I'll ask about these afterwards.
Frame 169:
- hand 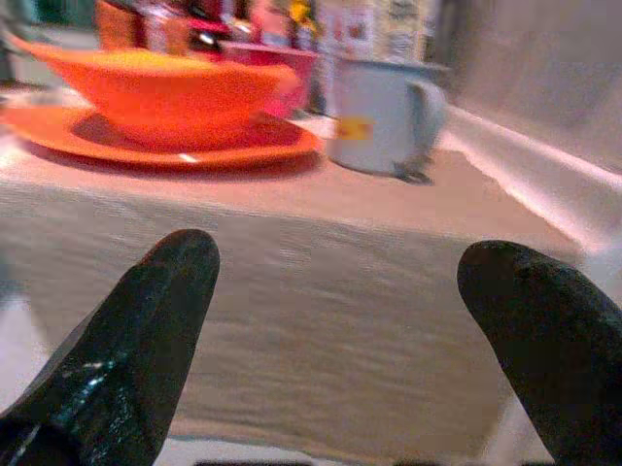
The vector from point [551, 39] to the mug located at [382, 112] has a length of 151 millimetres.
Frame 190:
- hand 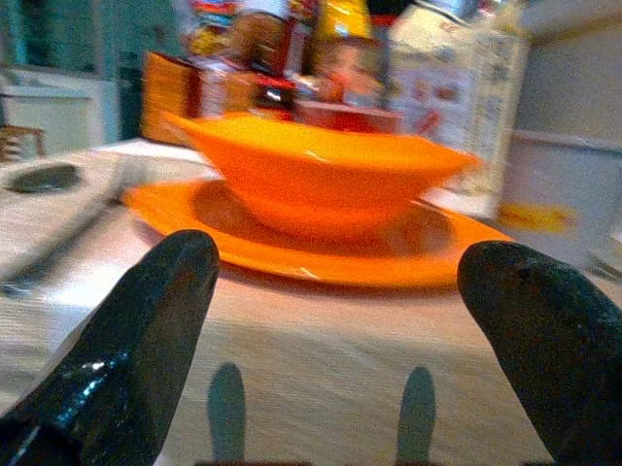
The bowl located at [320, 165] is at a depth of 169 millimetres.
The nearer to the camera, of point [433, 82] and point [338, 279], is point [338, 279].
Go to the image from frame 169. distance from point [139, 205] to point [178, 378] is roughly 154 millimetres
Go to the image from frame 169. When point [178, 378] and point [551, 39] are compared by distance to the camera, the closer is point [178, 378].
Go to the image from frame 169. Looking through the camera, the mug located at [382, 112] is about 270 millimetres away.
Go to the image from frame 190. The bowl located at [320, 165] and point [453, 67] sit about 353 millimetres from each other.
